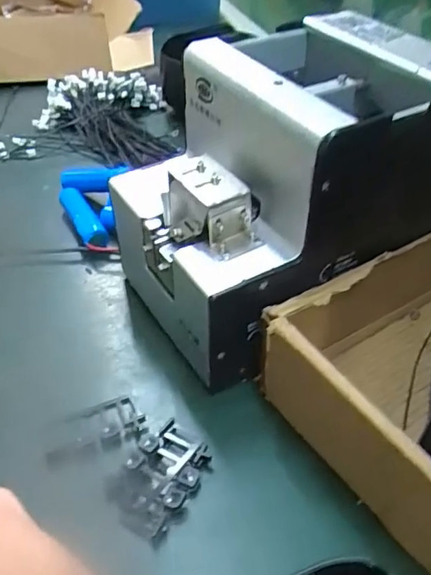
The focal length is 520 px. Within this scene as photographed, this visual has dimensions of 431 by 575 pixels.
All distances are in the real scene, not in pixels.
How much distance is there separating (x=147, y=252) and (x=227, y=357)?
0.077 meters

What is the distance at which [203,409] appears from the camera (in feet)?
0.944

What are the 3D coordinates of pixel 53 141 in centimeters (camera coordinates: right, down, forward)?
(-15.8, -14.1, 52.4)

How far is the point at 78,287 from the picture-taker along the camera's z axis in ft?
1.221

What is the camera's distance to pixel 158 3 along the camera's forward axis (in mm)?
774

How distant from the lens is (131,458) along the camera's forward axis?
25.6 centimetres

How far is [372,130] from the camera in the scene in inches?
9.44

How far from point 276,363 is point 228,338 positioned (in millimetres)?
28

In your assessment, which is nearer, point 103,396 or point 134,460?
point 134,460

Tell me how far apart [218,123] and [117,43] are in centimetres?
47.7

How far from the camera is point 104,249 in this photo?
0.394 metres

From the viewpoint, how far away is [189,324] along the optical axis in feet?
0.933

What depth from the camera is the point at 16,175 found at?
0.500 m

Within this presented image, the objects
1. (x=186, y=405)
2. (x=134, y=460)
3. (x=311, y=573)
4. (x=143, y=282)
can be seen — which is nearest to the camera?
(x=311, y=573)

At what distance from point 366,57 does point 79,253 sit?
0.748 feet

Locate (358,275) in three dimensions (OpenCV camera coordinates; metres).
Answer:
(0.076, -0.006, 0.279)

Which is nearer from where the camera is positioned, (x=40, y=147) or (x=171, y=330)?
(x=171, y=330)

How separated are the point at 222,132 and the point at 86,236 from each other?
5.60 inches

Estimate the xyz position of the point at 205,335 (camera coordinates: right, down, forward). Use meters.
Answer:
(-0.005, 0.025, 0.275)

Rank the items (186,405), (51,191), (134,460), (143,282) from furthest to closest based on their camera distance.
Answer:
(51,191), (143,282), (186,405), (134,460)

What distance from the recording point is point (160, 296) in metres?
0.312
